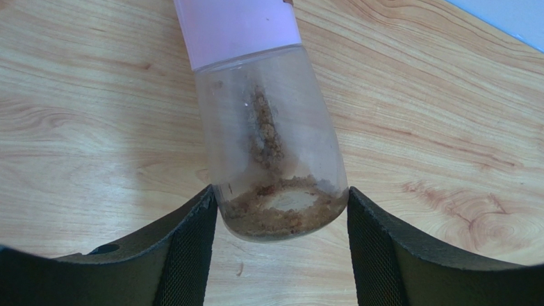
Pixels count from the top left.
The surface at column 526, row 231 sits 0.278m from the camera.
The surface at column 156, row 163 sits 0.157m from the camera.
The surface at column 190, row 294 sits 0.102m from the camera.
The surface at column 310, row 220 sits 0.123m from the camera.
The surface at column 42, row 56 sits 0.134m from the camera.
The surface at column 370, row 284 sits 0.102m from the camera.
